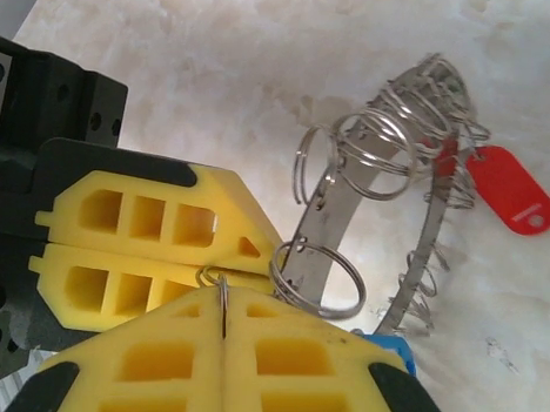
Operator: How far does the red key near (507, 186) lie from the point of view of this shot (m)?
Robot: approx. 0.226m
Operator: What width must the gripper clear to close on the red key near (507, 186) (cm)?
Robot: approx. 2.4cm
